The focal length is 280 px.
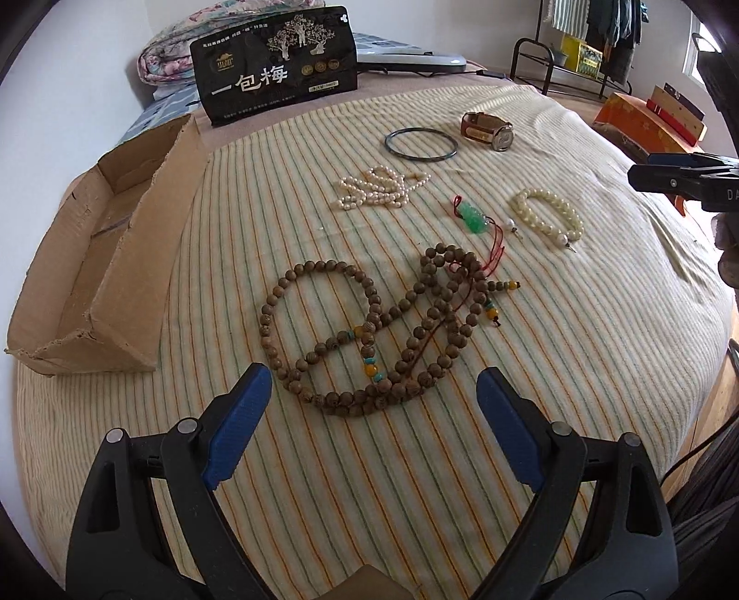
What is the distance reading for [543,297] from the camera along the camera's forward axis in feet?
0.506

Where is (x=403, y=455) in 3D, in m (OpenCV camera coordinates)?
(0.015, 0.076, 0.115)

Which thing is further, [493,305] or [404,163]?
[404,163]

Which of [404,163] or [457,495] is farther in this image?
[404,163]

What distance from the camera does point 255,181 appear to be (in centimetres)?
22.5

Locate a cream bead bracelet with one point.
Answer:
(550, 219)

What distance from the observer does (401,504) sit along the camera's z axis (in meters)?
0.102

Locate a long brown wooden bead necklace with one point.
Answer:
(370, 323)

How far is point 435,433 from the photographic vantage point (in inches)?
4.70

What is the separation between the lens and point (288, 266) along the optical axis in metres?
0.172

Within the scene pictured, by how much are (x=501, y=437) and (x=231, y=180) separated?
0.277 m

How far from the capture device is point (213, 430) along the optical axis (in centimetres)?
6.6

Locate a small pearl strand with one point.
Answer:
(379,187)

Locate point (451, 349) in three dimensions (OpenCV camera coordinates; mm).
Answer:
(40, 29, 137)

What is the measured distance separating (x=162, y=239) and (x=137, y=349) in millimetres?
81

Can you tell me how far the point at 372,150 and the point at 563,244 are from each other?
18.4 cm

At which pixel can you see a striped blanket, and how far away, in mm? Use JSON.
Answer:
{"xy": [578, 369], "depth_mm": 128}

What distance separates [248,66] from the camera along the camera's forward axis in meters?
0.277

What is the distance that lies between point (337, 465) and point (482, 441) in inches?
2.74

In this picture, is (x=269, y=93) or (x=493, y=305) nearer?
(x=493, y=305)

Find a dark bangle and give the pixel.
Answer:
(420, 144)

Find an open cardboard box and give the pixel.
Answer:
(93, 268)

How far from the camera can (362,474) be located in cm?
11.1
